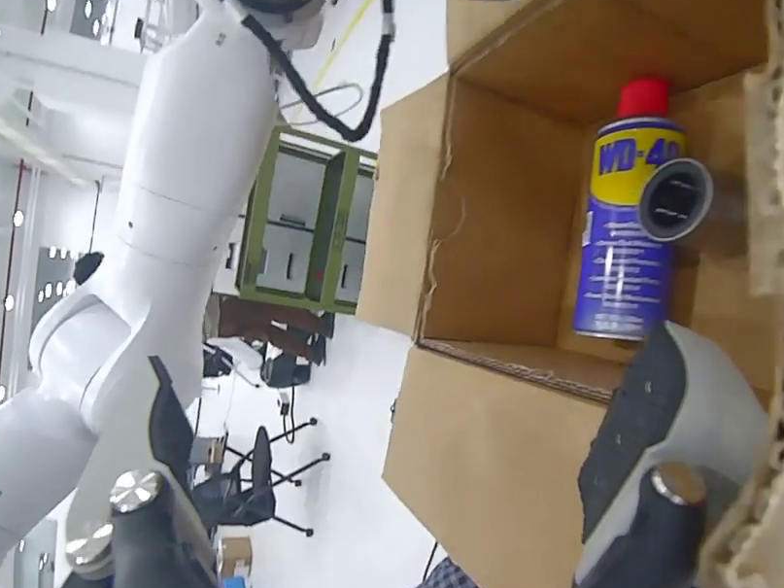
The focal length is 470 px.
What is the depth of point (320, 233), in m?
2.136
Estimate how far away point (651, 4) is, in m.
0.270
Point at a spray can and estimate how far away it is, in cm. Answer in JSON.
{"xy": [627, 270], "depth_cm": 32.5}
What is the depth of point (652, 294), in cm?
32.2
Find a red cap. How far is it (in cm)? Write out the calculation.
Location: (644, 95)
Edge pixels: (620, 98), (668, 96)
Apparent size = √((668 - 620)² + (98 - 96)²) = 48 px
True size ≈ 3.6 cm
Distance = focal length × true size / apparent size = 470 × 3.6 / 48 = 35.2 cm
